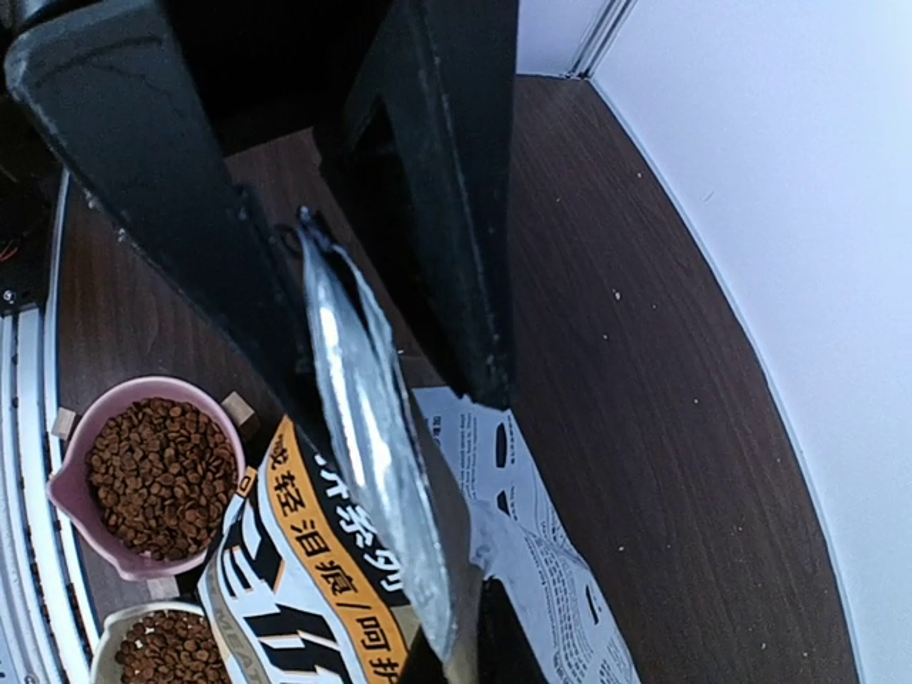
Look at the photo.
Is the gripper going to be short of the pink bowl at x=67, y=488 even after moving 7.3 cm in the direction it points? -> yes
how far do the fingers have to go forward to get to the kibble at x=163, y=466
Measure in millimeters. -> roughly 137 mm
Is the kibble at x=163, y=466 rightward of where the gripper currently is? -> no
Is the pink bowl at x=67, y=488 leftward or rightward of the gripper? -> left
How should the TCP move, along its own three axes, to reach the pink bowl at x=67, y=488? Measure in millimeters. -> 244 mm to the left, 84 mm down and 99 mm forward
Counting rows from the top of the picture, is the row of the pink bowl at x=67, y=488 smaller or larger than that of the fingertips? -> smaller
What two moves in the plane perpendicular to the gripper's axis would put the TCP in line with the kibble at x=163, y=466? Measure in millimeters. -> 189 mm to the left and 88 mm down
